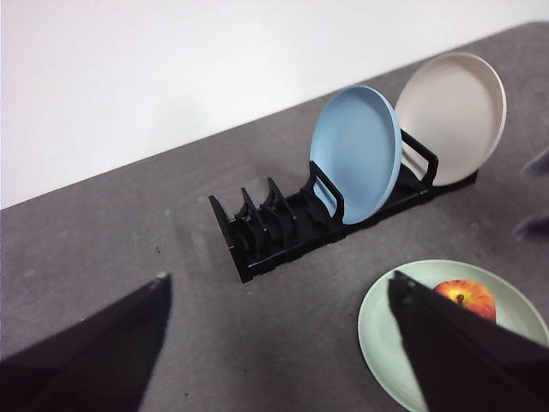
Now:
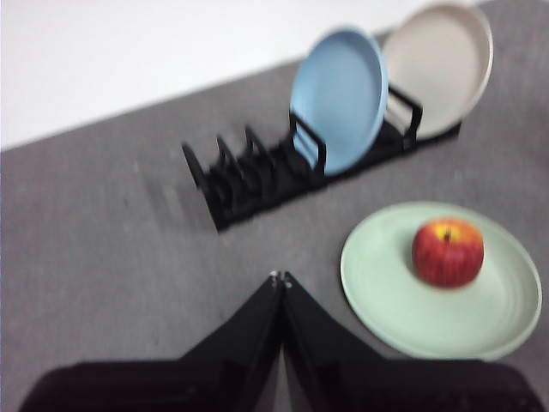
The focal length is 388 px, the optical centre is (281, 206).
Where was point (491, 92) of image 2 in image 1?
[509, 133]
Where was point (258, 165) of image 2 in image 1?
[280, 214]
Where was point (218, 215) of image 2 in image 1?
[242, 263]
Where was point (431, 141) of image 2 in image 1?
[448, 187]
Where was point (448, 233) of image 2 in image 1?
[461, 295]
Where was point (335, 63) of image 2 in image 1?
[352, 117]
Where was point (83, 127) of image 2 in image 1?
[118, 170]
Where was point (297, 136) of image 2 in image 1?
[317, 184]
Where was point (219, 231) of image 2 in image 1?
[243, 279]
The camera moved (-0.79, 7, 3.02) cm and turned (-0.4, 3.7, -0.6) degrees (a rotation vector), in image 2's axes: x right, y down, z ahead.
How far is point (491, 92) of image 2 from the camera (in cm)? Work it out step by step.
Match in image 1: (509, 133)
Lens distortion: small
With the camera's turn undone = (509, 133) rotated by (0.4, -3.7, 0.6) degrees = (477, 135)
Disparity in y = 135 − 92 = 43 px
Pixels from centre = 135 − 206 = -71 px
Depth = (focal length × move down − pixels from centre × move ahead) ÷ disparity = (388 × 7 − (-71) × 3.02) ÷ 43 = (2716 − (-214.42)) ÷ 43 = 2930.42 ÷ 43 = 68.1 cm
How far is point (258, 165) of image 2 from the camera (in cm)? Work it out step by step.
Match in image 1: (280, 214)
Lens distortion: small
With the camera's turn undone = (280, 214) rotated by (0.4, -3.7, 0.6) degrees = (255, 211)
Disparity in y = 211 − 165 = 46 px
Pixels from centre = 211 − 206 = 5 px
Depth = (focal length × move down − pixels from centre × move ahead) ÷ disparity = (388 × 7 − 5 × 3.02) ÷ 46 = (2716 − 15.1) ÷ 46 = 2700.9 ÷ 46 = 58.7 cm
